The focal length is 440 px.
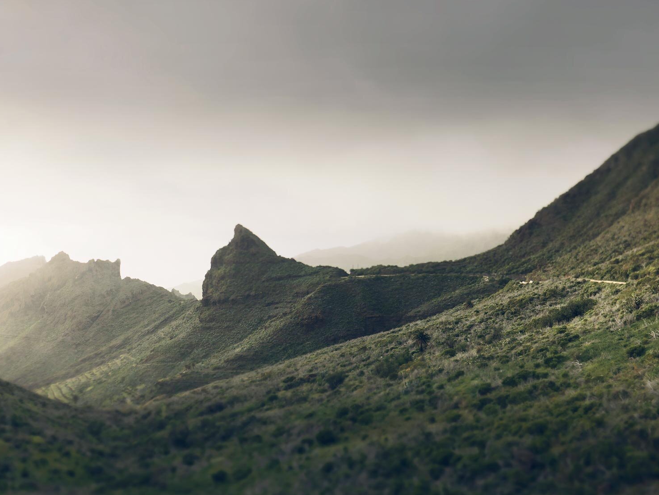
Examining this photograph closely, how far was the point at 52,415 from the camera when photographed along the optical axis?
34.5 m

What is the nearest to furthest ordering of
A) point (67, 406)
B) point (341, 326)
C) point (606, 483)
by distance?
1. point (606, 483)
2. point (67, 406)
3. point (341, 326)

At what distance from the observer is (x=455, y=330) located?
49.4m

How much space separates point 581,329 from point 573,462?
20.0m

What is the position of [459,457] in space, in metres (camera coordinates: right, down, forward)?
(6.30, 10.32, 20.67)

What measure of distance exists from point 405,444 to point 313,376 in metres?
19.0

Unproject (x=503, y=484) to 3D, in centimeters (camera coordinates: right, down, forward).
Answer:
(748, 1027, 1822)

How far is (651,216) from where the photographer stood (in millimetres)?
78200

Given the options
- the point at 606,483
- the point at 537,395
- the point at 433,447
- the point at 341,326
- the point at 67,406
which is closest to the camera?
the point at 606,483

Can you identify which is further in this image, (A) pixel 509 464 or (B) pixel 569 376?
(B) pixel 569 376

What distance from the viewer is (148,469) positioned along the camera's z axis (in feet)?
84.7

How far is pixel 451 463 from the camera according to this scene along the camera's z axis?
20417 millimetres

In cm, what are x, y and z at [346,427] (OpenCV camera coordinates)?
(106, 1156, 2705)

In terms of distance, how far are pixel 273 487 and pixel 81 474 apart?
13.0m

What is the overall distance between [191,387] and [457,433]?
42.5 m

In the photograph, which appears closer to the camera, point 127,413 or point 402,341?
point 127,413

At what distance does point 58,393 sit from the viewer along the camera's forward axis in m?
77.0

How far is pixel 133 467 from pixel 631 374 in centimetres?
3059

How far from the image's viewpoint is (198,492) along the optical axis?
21.9m

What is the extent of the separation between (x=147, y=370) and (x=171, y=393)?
865 inches

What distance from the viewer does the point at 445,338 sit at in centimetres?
4705

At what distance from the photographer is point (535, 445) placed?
66.0ft
